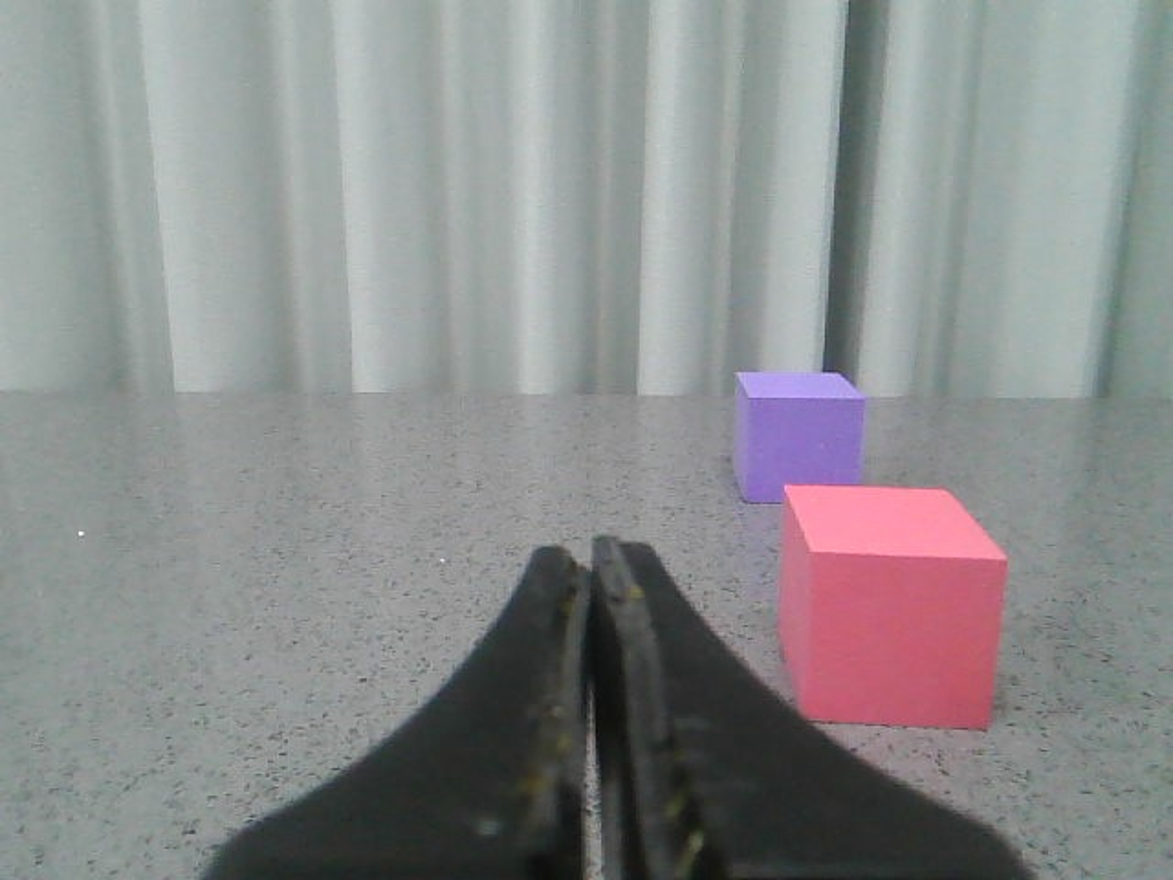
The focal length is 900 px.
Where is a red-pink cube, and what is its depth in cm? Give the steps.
Location: (889, 607)
Edge pixels: (885, 725), (896, 489)
Size in the image = √((896 - 885)² + (725 - 489)²) = 236 px
Real size ≈ 8.2 cm
Distance from the camera = focal length × real size / size in the image = 900 × 8.2 / 236 = 31.3 cm
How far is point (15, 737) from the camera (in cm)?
29.1
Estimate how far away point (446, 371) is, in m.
0.76
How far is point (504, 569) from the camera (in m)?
0.41
